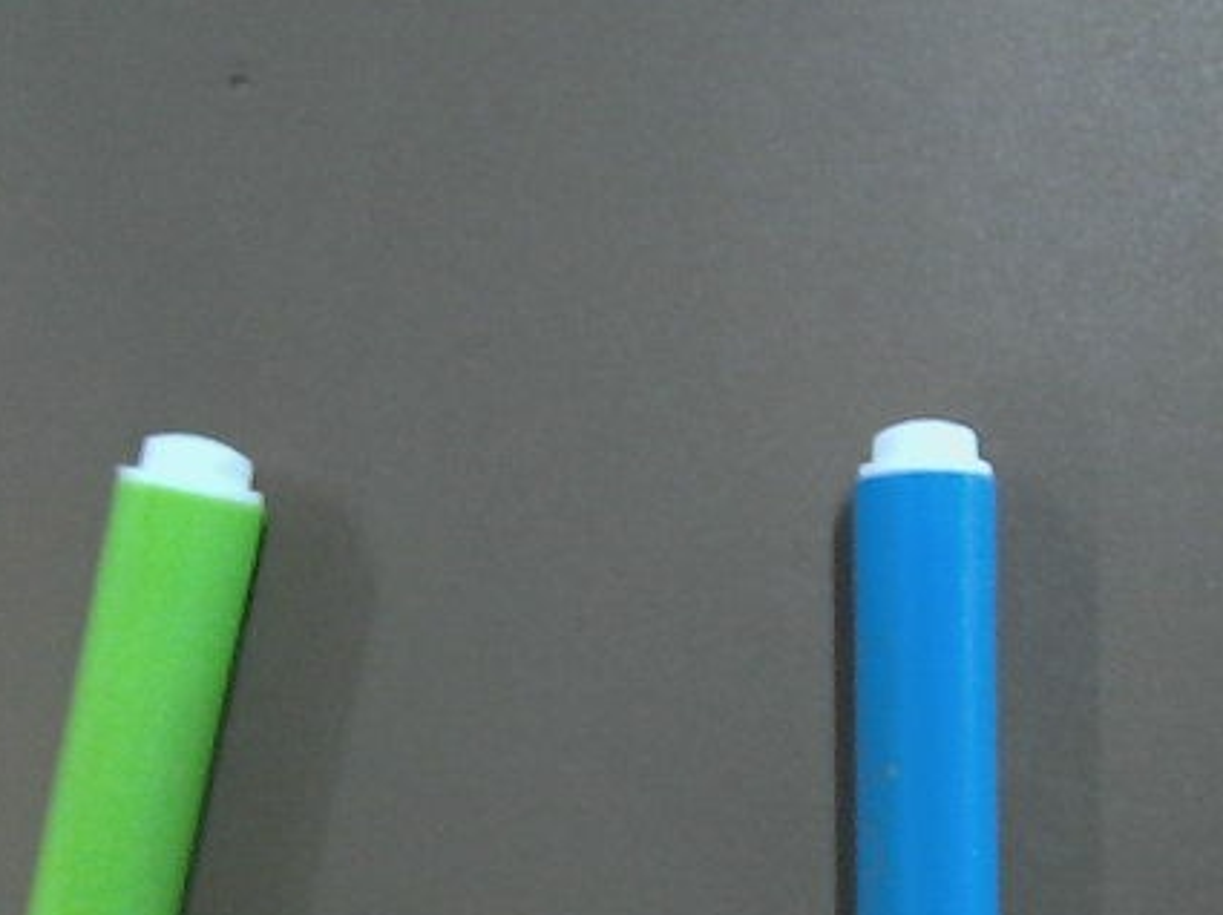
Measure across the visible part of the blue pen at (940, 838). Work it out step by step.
True size: about 1.5 cm
Edge pixels: (859, 839), (997, 838)
Size in the image = sqrt((997 - 859)^2 + (839 - 838)^2) = 138 px
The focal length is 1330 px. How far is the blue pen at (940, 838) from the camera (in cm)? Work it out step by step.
Depth = focal length * true size / size in the image = 1330 * 1.5 / 138 = 14.5 cm
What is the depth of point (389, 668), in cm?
15.5
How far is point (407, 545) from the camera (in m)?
0.16
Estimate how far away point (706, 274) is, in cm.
15.7
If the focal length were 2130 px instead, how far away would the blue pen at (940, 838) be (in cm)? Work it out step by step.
Depth = focal length * true size / size in the image = 2130 * 1.5 / 138 = 23.2 cm
